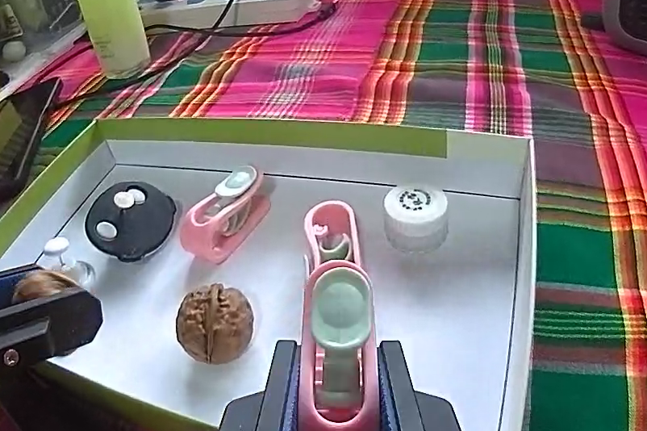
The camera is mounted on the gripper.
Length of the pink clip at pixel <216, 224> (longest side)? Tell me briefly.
I'd guess 47 mm.

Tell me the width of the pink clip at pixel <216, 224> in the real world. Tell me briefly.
Somewhere near 25 mm.

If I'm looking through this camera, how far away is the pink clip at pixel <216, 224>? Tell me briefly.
Looks like 208 mm.

